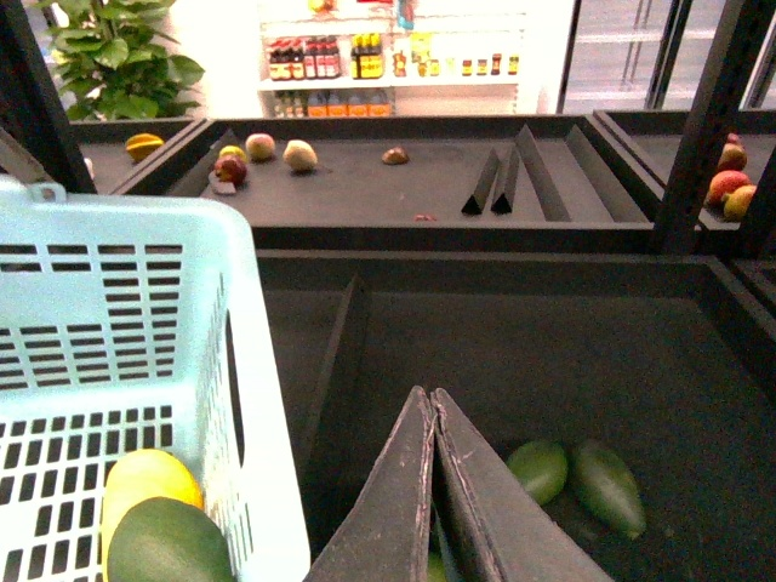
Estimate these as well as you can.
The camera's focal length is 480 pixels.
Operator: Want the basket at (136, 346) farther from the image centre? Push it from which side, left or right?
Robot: right
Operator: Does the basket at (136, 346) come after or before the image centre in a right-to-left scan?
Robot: after
